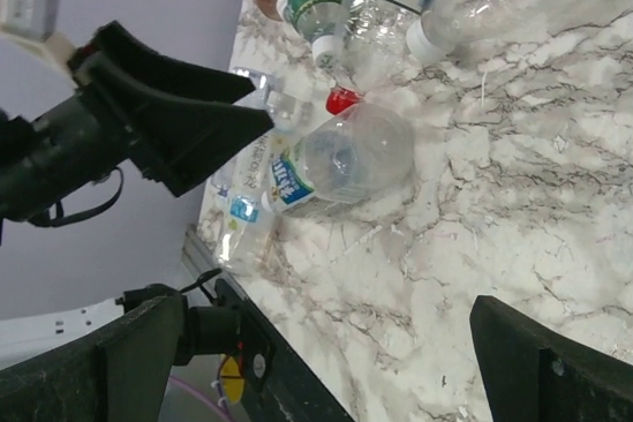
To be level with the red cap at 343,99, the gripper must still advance 11 inches.
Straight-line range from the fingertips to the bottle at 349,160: 10 inches.
